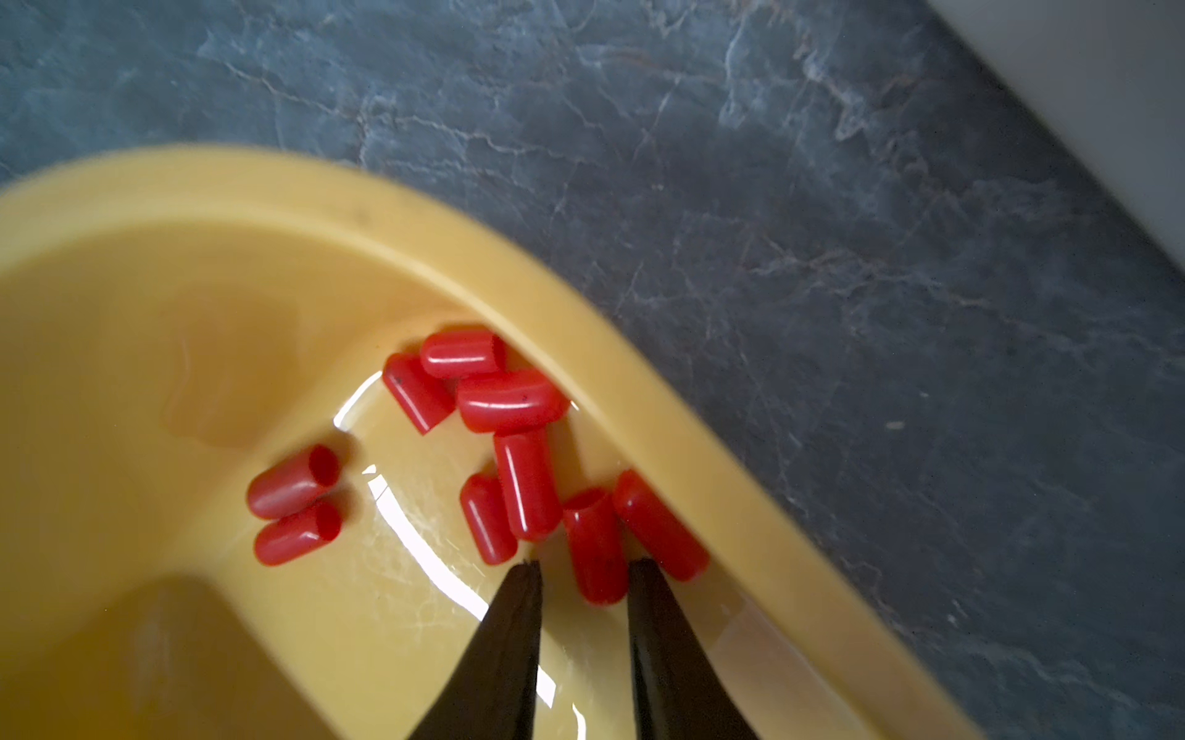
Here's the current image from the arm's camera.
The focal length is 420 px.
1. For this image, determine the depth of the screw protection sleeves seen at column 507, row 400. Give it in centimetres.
8.6 centimetres
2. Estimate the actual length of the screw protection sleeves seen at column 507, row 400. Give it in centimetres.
2.2 centimetres
